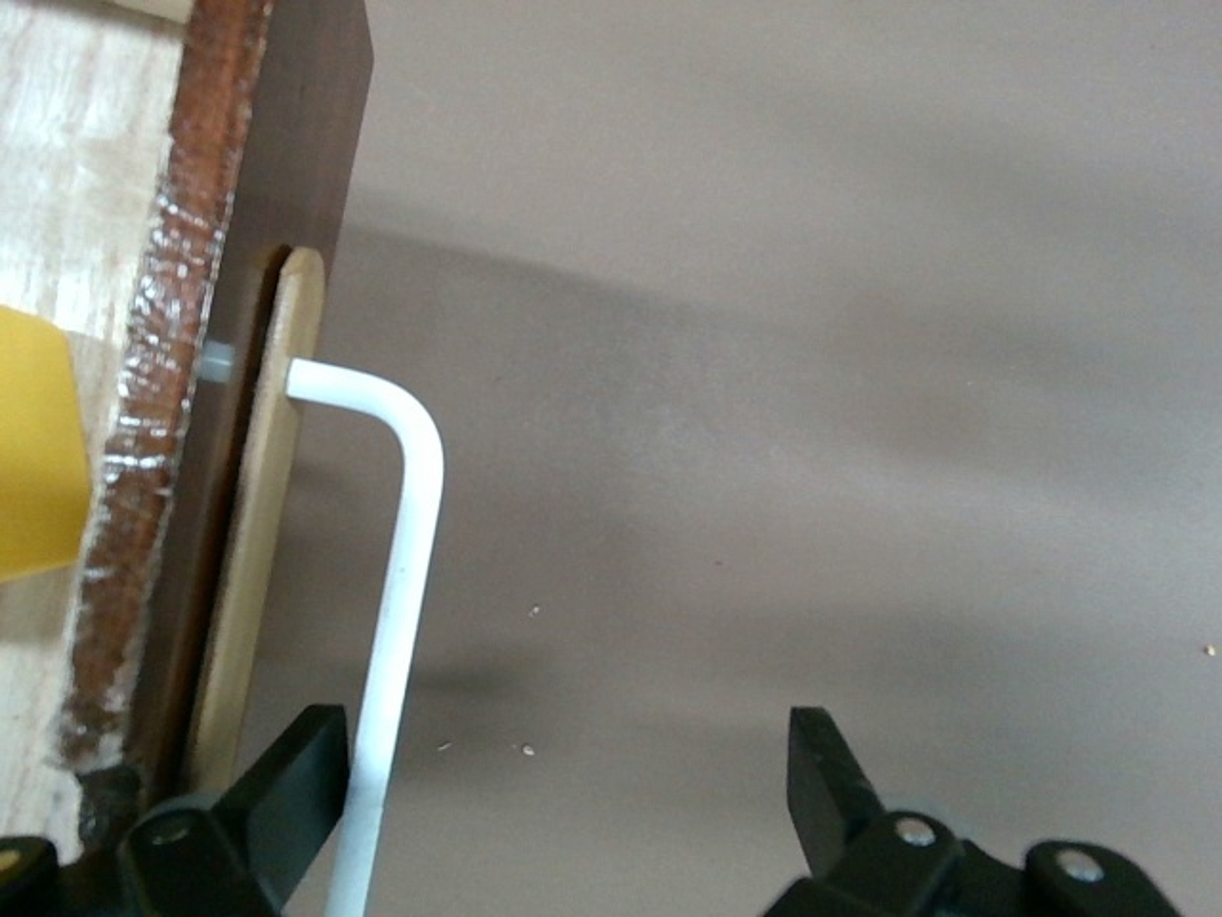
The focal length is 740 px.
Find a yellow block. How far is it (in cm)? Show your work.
Position in the image: (44, 469)
Opposite edges: (44, 321), (44, 568)
Size in pixels = 568 - 321 = 247 px
Real size ≈ 5.7 cm
Distance = focal length * real size / size in pixels = 740 * 5.7 / 247 = 17.1 cm
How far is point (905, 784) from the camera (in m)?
0.315
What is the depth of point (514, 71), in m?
0.291
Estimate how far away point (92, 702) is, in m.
0.106
